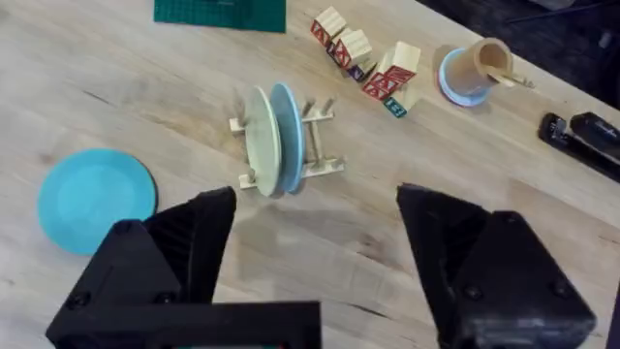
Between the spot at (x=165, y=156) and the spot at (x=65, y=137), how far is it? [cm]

10.6cm

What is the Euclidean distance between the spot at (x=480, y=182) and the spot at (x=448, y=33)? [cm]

22.0cm

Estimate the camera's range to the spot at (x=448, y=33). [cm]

51.2cm

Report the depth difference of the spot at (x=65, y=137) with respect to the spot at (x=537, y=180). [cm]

-11.5cm

